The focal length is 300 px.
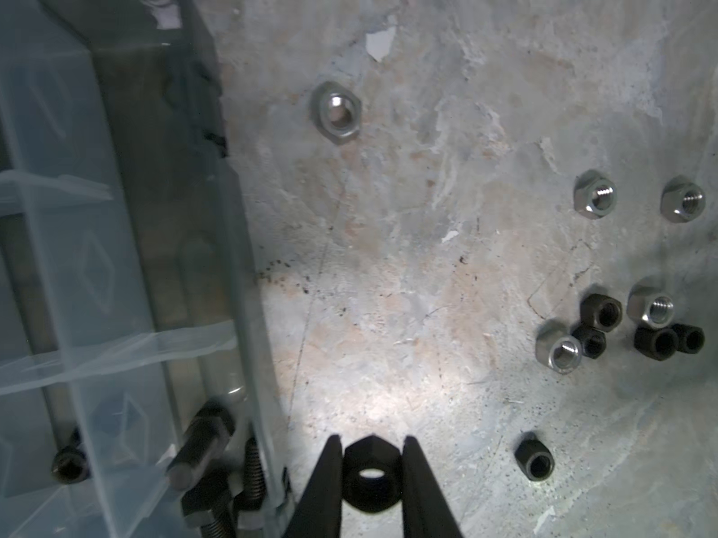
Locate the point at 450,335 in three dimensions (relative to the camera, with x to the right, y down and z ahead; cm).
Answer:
(6.0, 4.1, 19.4)

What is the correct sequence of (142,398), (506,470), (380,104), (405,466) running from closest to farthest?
1. (405,466)
2. (142,398)
3. (380,104)
4. (506,470)

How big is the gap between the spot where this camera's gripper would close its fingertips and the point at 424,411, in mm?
117

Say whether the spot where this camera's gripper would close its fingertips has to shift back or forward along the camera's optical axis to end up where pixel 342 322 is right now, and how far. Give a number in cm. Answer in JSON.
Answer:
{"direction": "forward", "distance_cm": 9.4}

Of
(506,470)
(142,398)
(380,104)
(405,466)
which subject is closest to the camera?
(405,466)

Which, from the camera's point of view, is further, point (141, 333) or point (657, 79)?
point (657, 79)

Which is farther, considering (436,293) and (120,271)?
(436,293)

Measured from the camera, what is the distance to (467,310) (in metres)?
0.193

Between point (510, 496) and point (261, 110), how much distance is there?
0.286 metres

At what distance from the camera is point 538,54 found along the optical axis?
7.26 inches

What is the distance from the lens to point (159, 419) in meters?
0.167

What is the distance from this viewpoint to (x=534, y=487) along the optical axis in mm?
208

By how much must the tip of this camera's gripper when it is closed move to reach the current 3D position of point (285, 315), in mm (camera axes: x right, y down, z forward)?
(-46, -26, 91)

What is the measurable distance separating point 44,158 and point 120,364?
0.269 ft

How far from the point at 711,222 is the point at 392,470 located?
277 mm

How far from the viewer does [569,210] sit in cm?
19.4

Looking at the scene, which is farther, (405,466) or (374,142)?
(374,142)

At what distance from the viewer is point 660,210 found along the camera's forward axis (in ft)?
0.654

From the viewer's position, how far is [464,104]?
183 millimetres

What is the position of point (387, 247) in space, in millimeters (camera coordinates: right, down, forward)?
(18, -12, 186)

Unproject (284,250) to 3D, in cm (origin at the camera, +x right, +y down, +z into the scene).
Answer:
(-4.4, -1.0, 18.1)

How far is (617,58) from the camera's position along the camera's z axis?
7.43 inches

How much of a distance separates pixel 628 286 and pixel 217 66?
0.942 ft

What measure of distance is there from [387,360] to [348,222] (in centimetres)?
8.5

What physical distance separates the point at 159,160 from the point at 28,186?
0.202ft

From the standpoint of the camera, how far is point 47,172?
0.124 metres

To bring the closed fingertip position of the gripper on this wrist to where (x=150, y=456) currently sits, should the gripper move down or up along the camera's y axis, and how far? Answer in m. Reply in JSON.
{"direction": "down", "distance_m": 0.035}
